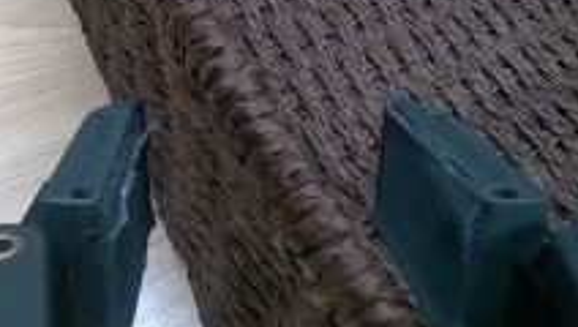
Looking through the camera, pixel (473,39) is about 25.1 cm away.
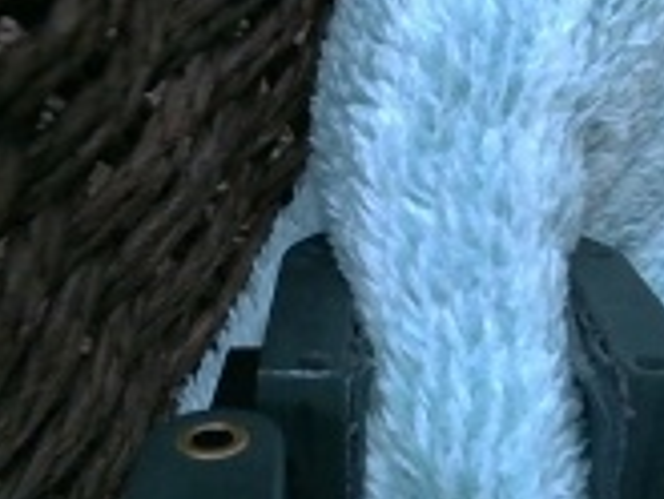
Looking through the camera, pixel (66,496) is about 12.2 cm away.
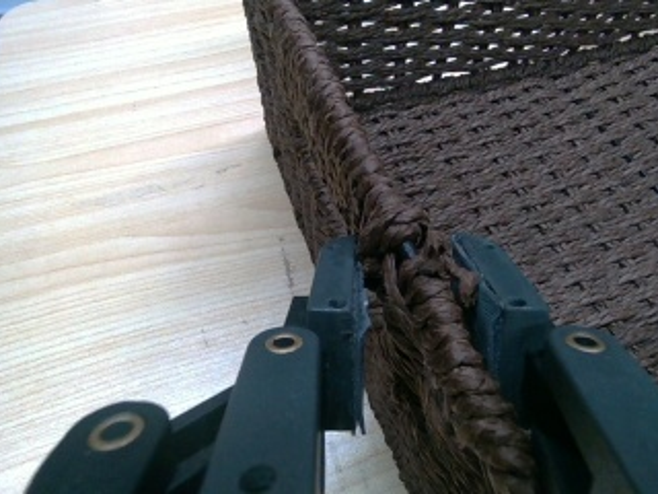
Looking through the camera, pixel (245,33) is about 32.2 cm away.
